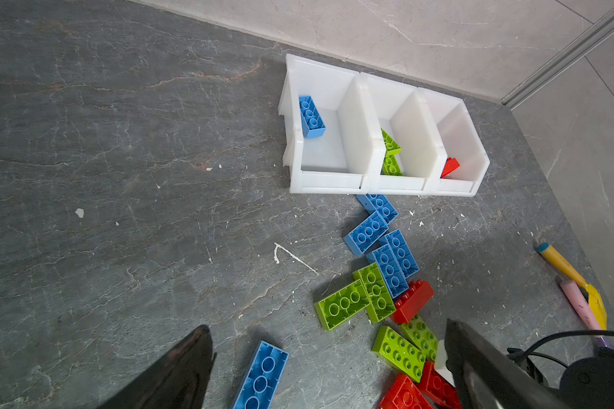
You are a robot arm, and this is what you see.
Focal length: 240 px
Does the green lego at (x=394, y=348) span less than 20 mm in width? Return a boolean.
False

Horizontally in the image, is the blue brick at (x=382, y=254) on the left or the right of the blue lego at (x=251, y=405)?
Right.

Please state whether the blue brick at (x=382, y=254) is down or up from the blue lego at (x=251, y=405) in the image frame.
Up.

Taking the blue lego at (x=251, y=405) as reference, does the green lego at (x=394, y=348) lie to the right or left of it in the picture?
Right.

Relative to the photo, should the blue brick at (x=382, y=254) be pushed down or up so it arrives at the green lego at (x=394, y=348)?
Down.

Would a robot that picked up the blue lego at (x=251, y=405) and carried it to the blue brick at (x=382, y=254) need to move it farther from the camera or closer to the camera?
Farther.

